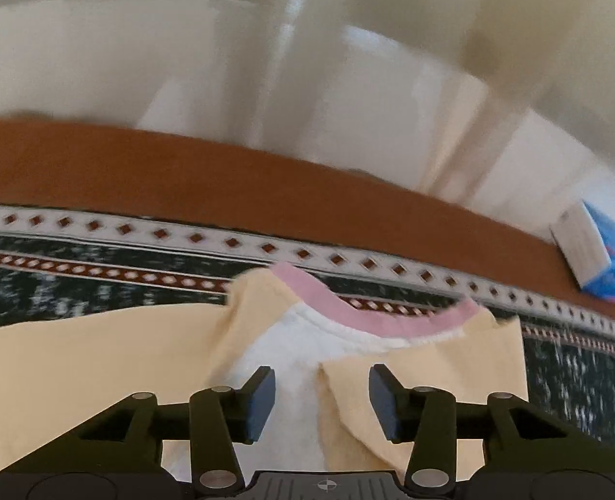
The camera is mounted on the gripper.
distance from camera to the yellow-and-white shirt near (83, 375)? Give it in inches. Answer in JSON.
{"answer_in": 5.7}

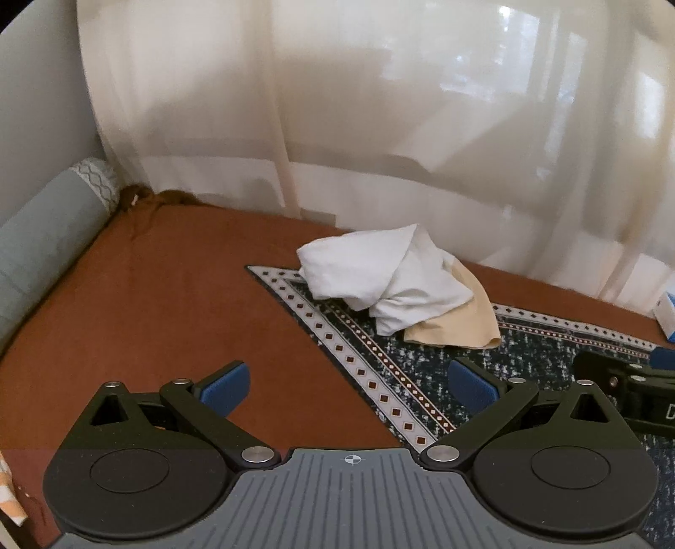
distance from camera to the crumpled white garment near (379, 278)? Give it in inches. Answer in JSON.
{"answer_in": 14.8}

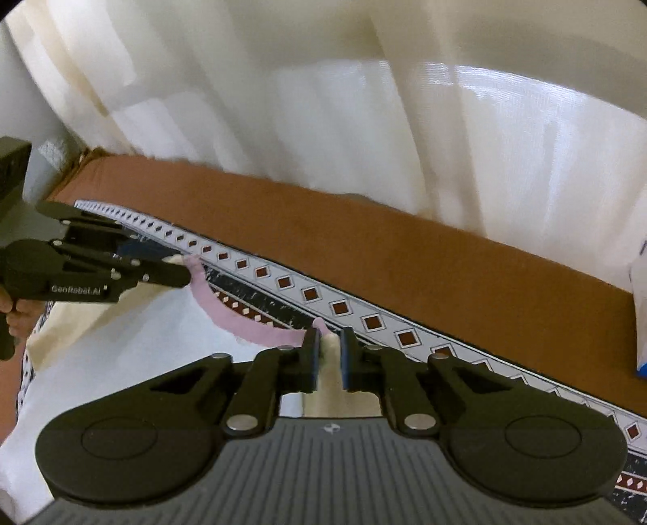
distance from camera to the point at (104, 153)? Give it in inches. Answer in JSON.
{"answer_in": 25.1}

